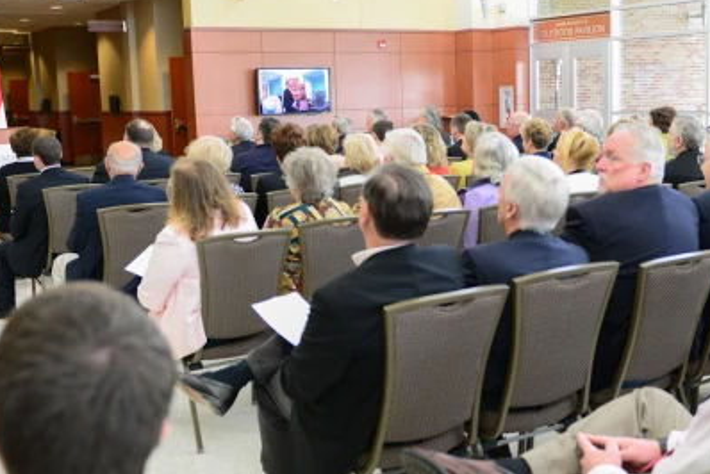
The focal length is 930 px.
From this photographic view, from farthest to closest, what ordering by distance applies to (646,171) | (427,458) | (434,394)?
(646,171), (434,394), (427,458)

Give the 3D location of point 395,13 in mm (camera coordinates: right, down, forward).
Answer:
(672, -3690, 15323)

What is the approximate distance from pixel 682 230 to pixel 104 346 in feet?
9.45

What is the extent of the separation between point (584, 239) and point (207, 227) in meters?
1.69

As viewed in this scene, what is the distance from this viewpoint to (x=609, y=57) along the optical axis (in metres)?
13.7

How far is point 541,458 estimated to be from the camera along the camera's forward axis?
7.10 ft

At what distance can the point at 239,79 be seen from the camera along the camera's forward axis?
14.3 metres

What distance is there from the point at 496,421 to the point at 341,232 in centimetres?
151

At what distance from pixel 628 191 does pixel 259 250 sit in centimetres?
156

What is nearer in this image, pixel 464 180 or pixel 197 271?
pixel 197 271

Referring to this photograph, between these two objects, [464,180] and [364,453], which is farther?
[464,180]

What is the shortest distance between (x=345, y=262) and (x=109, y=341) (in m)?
3.27

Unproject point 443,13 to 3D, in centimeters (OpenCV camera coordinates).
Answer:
(151, -381, 1574)

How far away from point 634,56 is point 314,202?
10207 mm

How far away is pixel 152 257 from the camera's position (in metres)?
4.23

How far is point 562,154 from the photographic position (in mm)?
5612

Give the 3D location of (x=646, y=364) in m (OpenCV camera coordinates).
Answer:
(1.06, 0.46, 3.33)

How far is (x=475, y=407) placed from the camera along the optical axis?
297 centimetres

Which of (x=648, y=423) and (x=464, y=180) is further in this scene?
(x=464, y=180)

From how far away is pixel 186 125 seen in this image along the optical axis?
15.4 m

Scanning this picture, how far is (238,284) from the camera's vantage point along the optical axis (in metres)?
4.07

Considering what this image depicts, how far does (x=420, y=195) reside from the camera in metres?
2.85

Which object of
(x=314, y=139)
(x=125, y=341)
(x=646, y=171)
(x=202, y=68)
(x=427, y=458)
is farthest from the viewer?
(x=202, y=68)
